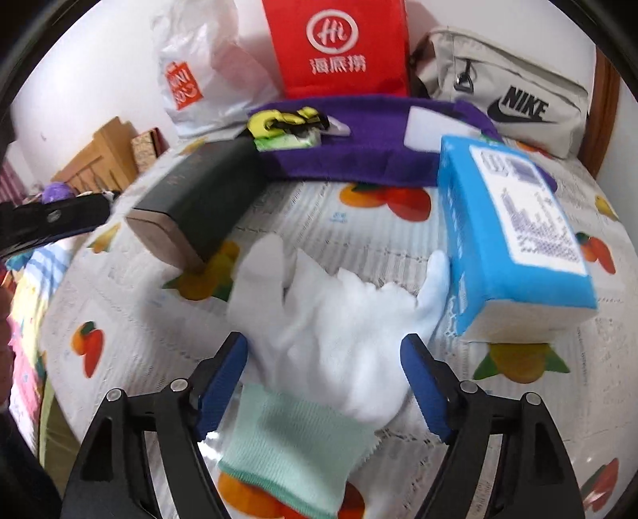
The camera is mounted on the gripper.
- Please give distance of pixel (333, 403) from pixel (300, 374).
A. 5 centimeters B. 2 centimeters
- B
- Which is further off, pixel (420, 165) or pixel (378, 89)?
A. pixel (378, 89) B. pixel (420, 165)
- A
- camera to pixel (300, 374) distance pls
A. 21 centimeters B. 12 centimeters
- B
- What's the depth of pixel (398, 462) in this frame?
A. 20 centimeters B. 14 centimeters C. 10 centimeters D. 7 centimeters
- C
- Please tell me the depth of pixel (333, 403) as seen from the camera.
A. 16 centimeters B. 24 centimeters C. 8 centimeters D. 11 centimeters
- D
